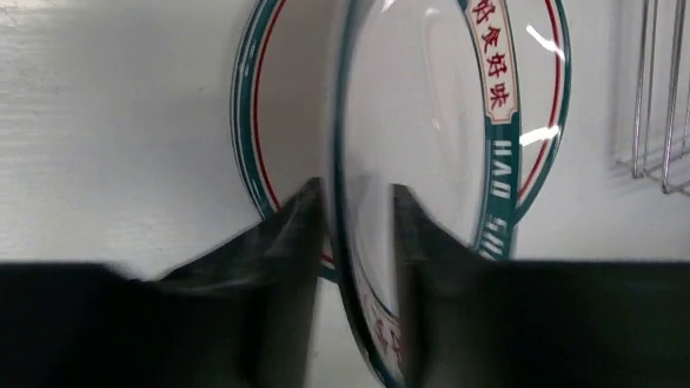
**Which way, and how far, should the hand shift sideways to be centered on the white plate at pixel x=435, y=89 (centimetres)? No need to be exact. Tell me briefly.**
4cm right.

**how far away is the white plate at pixel x=435, y=89 from the camera in this shot
Give it in centimetres. No need to be exact. Tell me briefly.**
Looks like 25cm.

